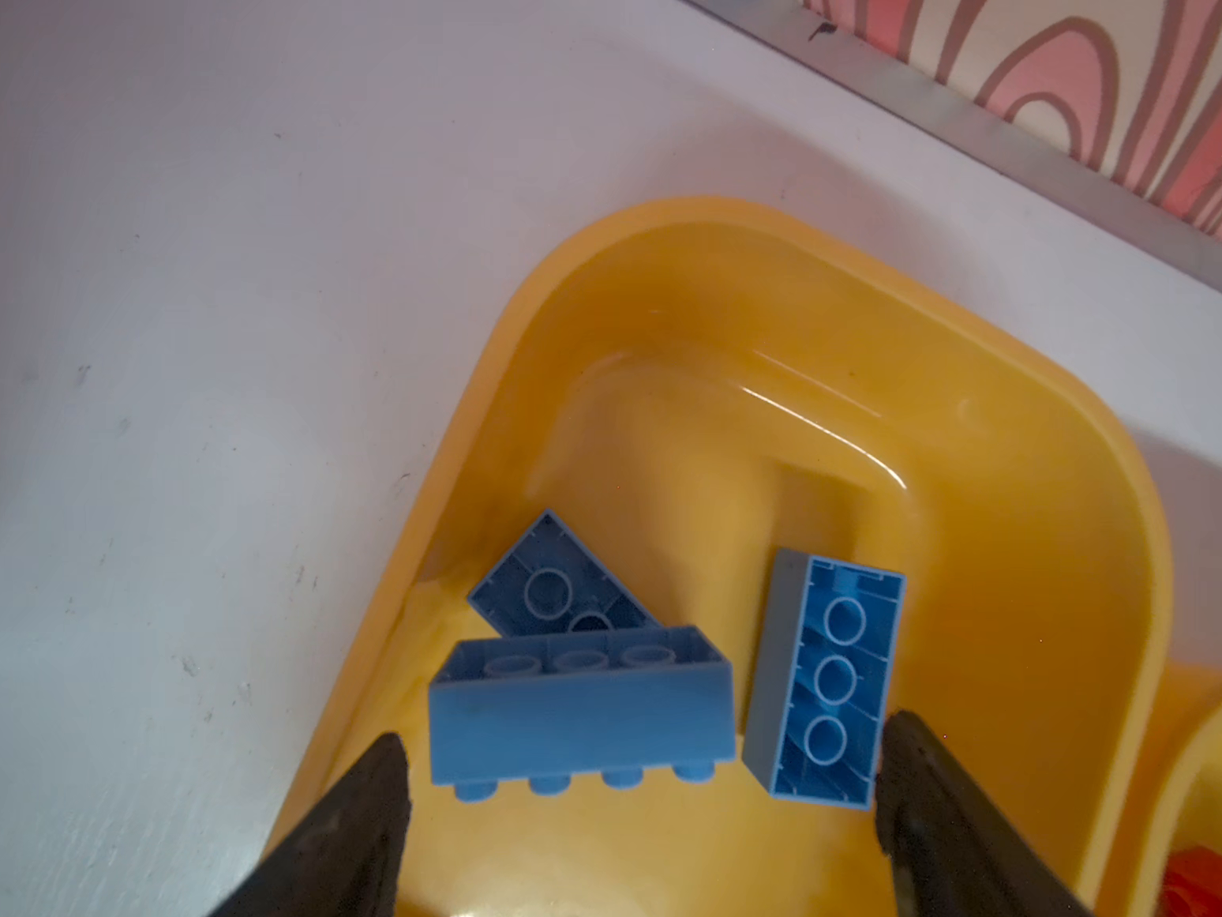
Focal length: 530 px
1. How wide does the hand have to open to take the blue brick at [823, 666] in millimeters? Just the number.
37
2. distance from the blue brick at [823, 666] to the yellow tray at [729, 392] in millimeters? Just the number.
83
